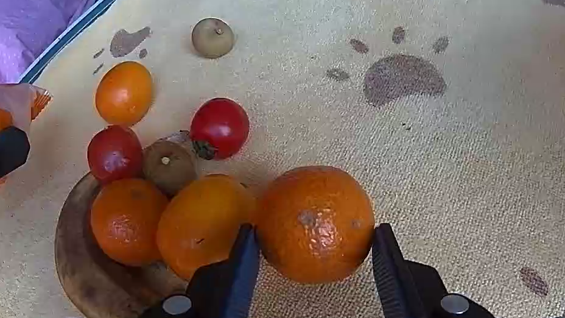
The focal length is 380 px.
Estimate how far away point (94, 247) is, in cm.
14.0
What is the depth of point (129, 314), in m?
0.117
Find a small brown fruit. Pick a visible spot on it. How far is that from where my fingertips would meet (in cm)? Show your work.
Where the fingertips would meet: at (315, 244), depth ≈ 12.9 cm
Small brown fruit: at (213, 37), depth ≈ 22.7 cm
Ahead = object depth - fingertip depth = 22.7 - 12.9 = 9.8 cm
Right of the fingertips ≈ -6.4 cm
Down from the fingertips ≈ -10.2 cm
Distance = √(ahead² + right² + down²) = √(9.8² + (-6.4)² + (-10.2)²) = 15.5 cm
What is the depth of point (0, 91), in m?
0.133
